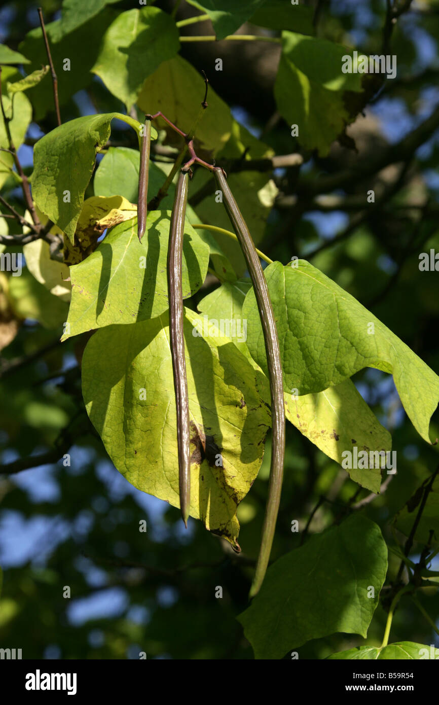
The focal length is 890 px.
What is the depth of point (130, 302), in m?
0.58
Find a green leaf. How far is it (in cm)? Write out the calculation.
Position in the image: (152, 415)
Opposite edges: (106, 328), (236, 548)
Size in the image = sqrt((236 - 106)^2 + (548 - 328)^2) = 256 px
Actual size: about 18.1 cm
Depth = focal length * actual size / size in the image = 890 * 18.1 / 256 = 62.9 cm
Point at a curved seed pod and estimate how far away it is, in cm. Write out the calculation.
Position in the image: (273, 375)
Opposite edges: (217, 167), (259, 587)
Size in the image = sqrt((259 - 217)^2 + (587 - 167)^2) = 422 px
Actual size: about 26.4 cm
Depth = focal length * actual size / size in the image = 890 * 26.4 / 422 = 55.7 cm
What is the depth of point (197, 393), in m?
0.63
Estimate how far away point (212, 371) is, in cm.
63.3
